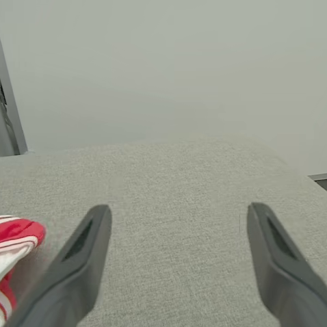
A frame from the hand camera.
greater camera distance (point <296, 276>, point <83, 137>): point <83, 137>
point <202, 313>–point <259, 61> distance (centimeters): 66
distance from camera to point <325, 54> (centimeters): 79
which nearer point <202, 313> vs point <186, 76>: point <202, 313>
